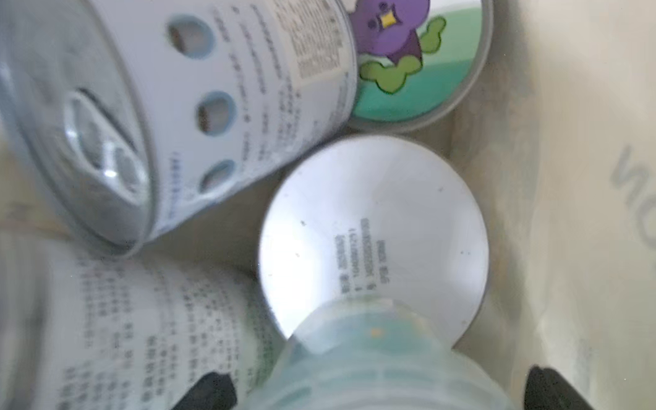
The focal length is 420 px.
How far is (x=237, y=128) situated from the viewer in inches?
4.34

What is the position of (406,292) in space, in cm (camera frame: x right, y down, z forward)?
(2.9, 2.9, 15.1)

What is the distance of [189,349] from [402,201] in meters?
0.08

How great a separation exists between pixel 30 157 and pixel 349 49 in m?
0.10

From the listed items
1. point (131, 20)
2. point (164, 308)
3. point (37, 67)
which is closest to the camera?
point (131, 20)

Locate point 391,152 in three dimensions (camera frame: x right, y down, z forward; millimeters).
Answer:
(23, -18, 146)

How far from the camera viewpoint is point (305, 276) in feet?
0.50

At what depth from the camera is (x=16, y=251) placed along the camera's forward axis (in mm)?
115

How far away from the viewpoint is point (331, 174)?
0.486ft

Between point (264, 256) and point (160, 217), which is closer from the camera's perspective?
point (160, 217)

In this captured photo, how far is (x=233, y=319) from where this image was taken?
0.16 meters

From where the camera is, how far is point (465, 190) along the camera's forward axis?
14.6 cm

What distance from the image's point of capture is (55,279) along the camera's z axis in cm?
11.7

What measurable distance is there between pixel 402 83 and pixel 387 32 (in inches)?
0.75

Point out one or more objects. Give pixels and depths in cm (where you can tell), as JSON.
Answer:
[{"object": "purple-figure lid", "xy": [408, 15], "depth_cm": 14.9}, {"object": "clear green-labelled jar", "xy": [377, 364]}]

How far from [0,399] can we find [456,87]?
15.1 cm

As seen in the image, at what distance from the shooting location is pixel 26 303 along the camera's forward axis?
10.9 centimetres
